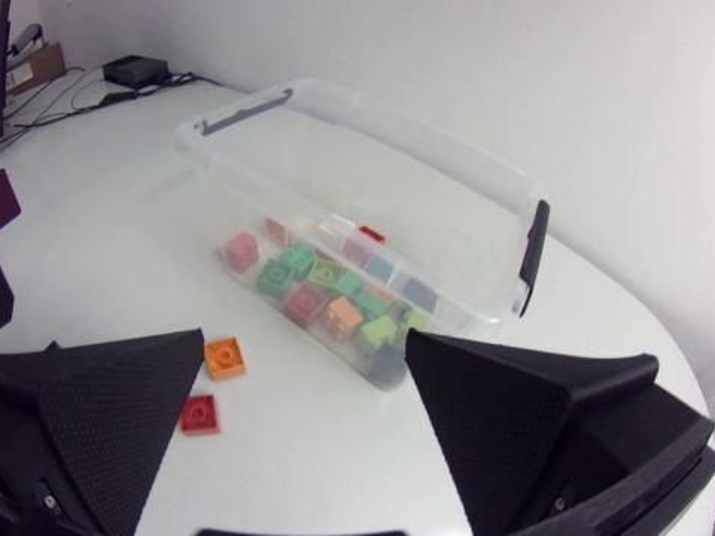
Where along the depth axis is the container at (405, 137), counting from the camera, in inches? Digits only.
12.4
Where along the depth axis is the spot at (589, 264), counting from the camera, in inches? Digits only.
20.1
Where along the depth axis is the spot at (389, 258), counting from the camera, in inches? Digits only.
6.8
